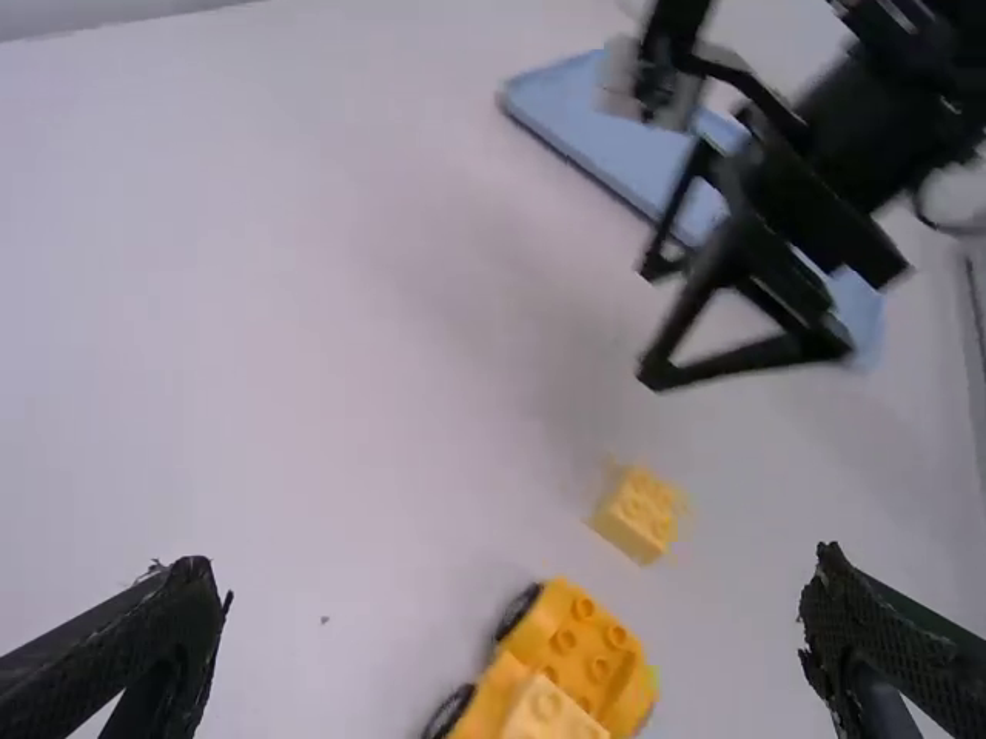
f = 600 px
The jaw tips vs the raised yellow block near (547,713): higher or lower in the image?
Higher
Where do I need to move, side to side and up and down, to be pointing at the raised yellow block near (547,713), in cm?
Right by 1.3 centimetres, down by 11.1 centimetres
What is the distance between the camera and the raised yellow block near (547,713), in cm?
~19.3 centimetres
